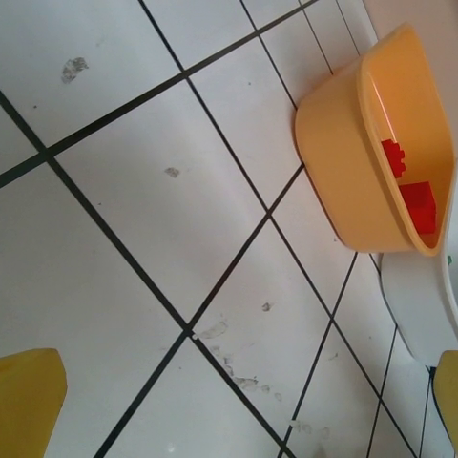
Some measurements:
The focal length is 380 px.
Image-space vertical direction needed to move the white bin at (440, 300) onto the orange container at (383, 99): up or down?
up

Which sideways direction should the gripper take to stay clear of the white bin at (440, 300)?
left

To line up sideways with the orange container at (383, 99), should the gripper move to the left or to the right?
right

